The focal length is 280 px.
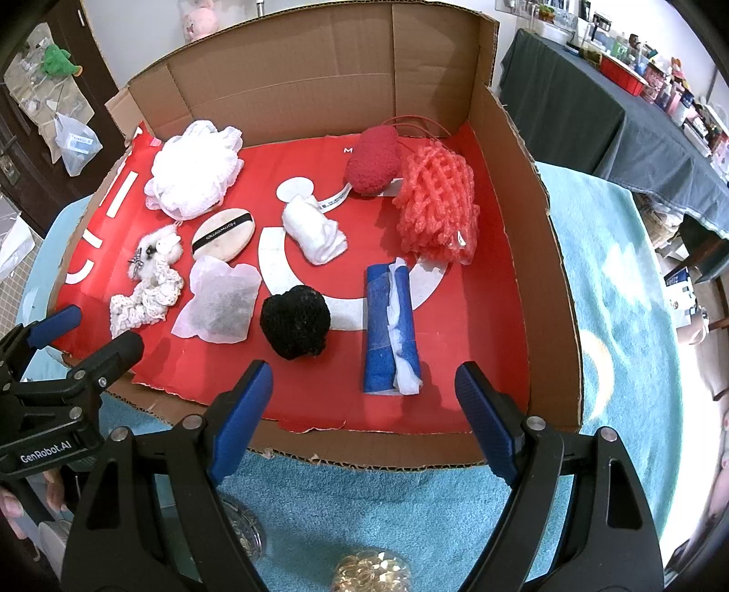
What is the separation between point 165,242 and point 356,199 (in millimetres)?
163

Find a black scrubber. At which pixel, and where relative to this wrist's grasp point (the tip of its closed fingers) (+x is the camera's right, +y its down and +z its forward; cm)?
[295,320], offset (-3.4, -2.2, 0.8)

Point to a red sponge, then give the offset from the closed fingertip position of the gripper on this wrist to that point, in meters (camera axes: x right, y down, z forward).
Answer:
(373, 160), offset (0.007, -0.134, 0.065)

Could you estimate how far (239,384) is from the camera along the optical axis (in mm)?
89

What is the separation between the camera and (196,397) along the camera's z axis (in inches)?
5.61

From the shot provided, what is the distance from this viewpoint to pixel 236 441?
72 millimetres

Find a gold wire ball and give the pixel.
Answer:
[371, 570]

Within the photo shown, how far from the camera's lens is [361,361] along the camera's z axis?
156 mm

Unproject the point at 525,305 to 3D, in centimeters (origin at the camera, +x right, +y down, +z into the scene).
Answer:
(8.5, 0.8, 12.9)

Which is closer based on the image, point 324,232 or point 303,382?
point 303,382

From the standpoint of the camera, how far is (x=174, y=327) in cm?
15.4

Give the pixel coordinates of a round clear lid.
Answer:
(243, 533)

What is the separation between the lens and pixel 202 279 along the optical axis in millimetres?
166

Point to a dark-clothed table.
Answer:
[616,104]

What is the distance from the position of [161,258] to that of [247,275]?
9.3 cm

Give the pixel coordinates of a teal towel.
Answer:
[616, 296]

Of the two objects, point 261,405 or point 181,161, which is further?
point 181,161

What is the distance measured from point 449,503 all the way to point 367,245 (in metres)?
0.173

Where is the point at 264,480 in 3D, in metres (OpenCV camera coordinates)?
(-0.057, 0.112, 0.132)

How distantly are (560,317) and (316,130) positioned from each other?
25.9cm

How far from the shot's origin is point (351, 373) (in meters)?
0.153

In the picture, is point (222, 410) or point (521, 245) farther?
point (521, 245)

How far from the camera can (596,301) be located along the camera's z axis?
0.162 meters
